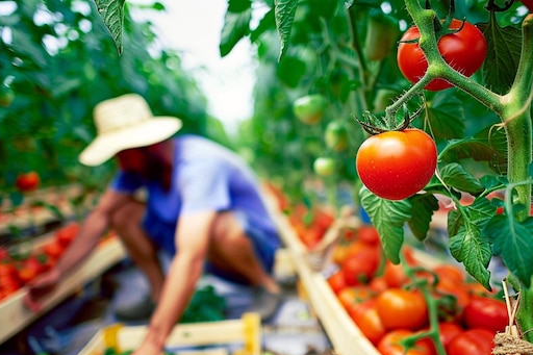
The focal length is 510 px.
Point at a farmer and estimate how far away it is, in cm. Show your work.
Location: (172, 219)
Endpoints: (116, 98), (263, 319)
Apparent size = sqrt((263 - 116)**2 + (319 - 98)**2) = 265 px
Actual size ~ 99.2 cm
Depth = focal length * actual size / apparent size = 510 * 99.2 / 265 = 190.9 cm
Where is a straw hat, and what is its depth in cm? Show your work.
Location: (125, 128)
Endpoints: (78, 156), (177, 118)
Apparent size = sqrt((177 - 78)**2 + (156 - 118)**2) = 106 px
Actual size ~ 36.5 cm
Depth = focal length * actual size / apparent size = 510 * 36.5 / 106 = 175.6 cm
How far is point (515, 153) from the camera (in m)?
0.77
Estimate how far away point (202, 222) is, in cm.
156.4
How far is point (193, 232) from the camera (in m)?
1.52
